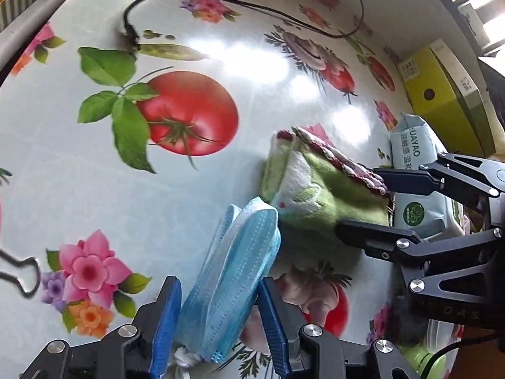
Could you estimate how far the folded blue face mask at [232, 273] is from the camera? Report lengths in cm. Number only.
11.0
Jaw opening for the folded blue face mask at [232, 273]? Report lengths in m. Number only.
0.029
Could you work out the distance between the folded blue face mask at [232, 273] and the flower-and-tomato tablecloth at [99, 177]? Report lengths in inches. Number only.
3.4
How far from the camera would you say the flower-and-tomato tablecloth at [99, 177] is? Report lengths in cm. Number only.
12.3
